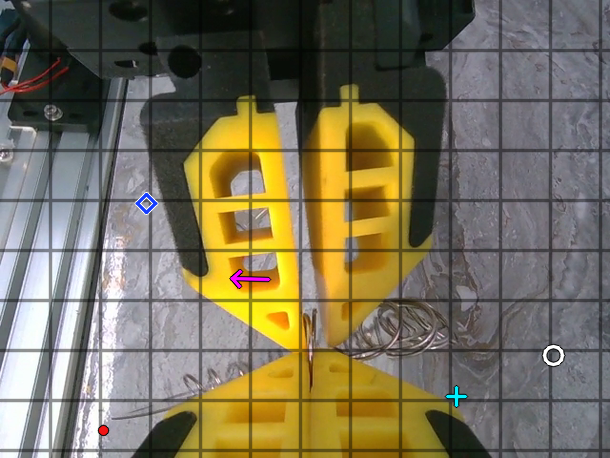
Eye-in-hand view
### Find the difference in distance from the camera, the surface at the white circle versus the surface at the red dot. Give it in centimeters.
7.1 cm

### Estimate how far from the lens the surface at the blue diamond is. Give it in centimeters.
30.2 cm

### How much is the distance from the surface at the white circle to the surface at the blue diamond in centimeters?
35.7 cm

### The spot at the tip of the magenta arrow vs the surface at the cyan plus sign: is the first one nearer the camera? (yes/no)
yes

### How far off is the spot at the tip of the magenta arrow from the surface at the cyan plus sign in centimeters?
25.8 cm

